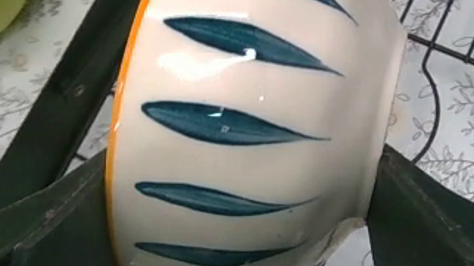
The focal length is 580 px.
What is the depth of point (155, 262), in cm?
12.2
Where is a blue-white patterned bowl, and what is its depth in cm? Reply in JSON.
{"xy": [258, 80], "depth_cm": 11.0}
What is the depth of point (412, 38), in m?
0.301
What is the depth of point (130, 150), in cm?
11.2
